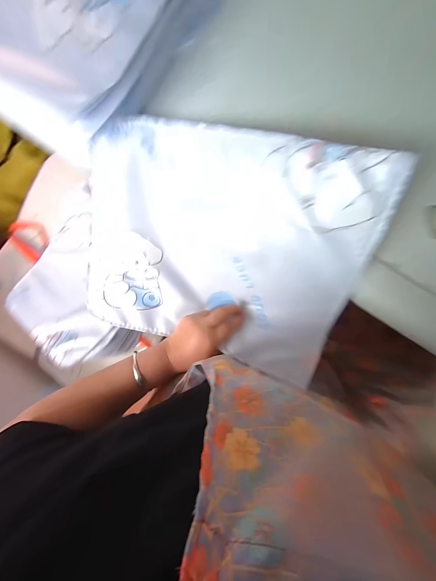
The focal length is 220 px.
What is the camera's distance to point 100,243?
368 mm

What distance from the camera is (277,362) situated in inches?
12.99

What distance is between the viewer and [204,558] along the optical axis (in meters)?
0.12

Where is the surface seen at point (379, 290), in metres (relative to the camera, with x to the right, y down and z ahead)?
(0.215, -0.001, 0.298)

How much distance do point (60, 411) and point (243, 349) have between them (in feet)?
0.81

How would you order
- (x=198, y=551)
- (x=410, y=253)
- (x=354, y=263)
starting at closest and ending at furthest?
(x=198, y=551)
(x=354, y=263)
(x=410, y=253)

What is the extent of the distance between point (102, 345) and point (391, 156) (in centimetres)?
65.4

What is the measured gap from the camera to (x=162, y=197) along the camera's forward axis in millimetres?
342

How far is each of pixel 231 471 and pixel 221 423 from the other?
3.3cm

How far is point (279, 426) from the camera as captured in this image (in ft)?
0.65

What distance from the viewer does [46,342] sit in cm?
59.1

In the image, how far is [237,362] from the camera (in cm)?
32.9

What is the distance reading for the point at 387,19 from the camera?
29.1 centimetres

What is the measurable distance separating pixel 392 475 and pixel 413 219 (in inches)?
11.43

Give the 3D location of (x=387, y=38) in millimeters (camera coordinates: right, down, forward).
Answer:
(226, -335, 298)

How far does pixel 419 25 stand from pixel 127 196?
0.43 m

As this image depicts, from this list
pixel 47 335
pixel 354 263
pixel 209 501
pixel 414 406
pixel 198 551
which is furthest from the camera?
pixel 47 335

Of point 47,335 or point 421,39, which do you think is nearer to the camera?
point 421,39

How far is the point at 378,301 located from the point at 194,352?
0.871 feet

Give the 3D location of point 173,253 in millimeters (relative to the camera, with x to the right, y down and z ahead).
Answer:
(-73, -62, 370)

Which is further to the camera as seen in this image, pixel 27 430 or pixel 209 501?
pixel 27 430

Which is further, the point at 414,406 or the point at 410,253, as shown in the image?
the point at 414,406

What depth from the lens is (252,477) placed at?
15.7 centimetres
